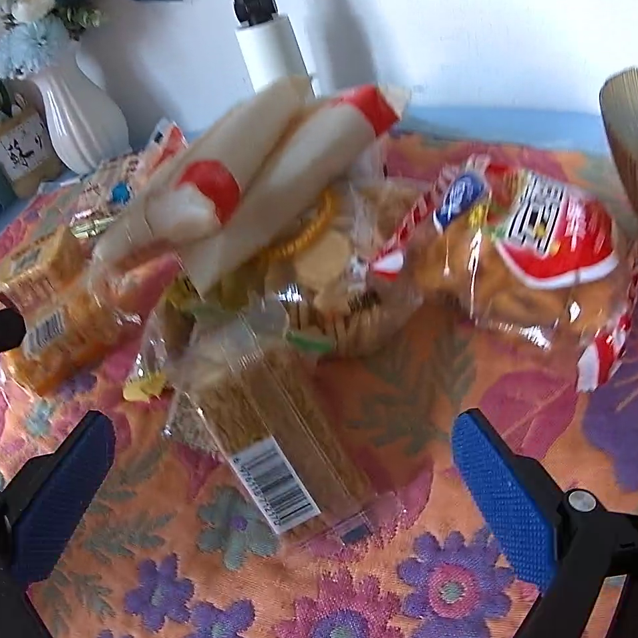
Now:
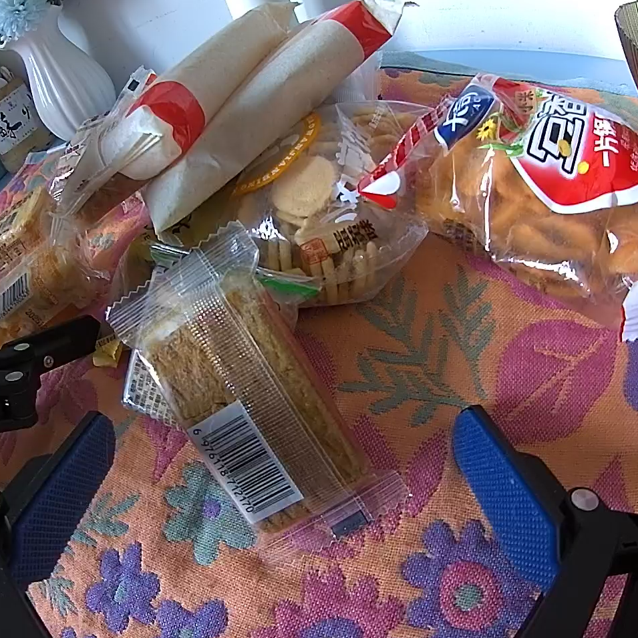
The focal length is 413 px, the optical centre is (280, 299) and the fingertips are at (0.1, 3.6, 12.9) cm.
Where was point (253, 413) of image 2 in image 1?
[283, 446]
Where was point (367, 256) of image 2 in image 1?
[373, 319]
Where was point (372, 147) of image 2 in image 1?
[379, 222]
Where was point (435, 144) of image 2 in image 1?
[433, 229]
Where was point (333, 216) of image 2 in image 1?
[346, 284]
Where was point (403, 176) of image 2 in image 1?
[406, 255]
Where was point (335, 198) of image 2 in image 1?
[348, 270]
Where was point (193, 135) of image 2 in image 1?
[230, 209]
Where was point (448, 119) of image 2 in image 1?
[445, 205]
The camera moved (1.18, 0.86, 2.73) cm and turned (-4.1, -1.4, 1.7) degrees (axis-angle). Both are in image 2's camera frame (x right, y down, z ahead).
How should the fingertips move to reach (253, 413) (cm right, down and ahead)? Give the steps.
Same point in image 1: (283, 446)
Lens distortion: small
With the camera's turn undone = (283, 446) rotated by (4.1, 1.4, -1.7) degrees = (297, 413)
Parallax in x = 297 - 253 = 44 px
Pixels from centre = 297 - 280 = 17 px
Depth = (focal length · move right - pixels from centre · move ahead) / parallax = (413 · 1.18 - 17 · 2.73) / 44 = (487.34 - 46.41) / 44 = 440.93 / 44 = 10.0 cm
Right of the camera = (x - centre x) · depth / focal length = (253 - 280) · 10.0 / 413 = -0.7 cm
Down from the camera = (y - centre y) · depth / focal length = (413 - 299) · 10.0 / 413 = 2.8 cm
From the fingertips = (right, down, depth) - fingertips = (-0.7, 2.8, 10.0) - (0.1, 3.6, 12.9) = (-0.8, -0.8, -2.9) cm
Between the fingers? maybe
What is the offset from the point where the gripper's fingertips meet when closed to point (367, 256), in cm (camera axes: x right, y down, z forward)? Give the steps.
Same point in image 1: (373, 319)
Lens distortion: small
With the camera's turn undone = (373, 319) rotated by (4.1, 1.4, -1.7) degrees = (384, 287)
Parallax in y = 287 - 256 = 31 px
Pixels from centre = 287 - 299 = -12 px
Depth = (focal length · move down - pixels from centre · move ahead) / parallax = (413 · 0.86 - (-12) · 2.73) / 31 = (355.18 - (-32.76)) / 31 = 387.94 / 31 = 12.5 cm
Right of the camera = (x - centre x) · depth / focal length = (367 - 280) · 12.5 / 413 = 2.6 cm
Down from the camera = (y - centre y) · depth / focal length = (256 - 299) · 12.5 / 413 = -1.3 cm
From the fingertips = (right, down, depth) - fingertips = (2.6, -1.3, 12.5) - (0.1, 3.6, 12.9) = (2.5, -4.9, -0.4) cm
Between the fingers? no
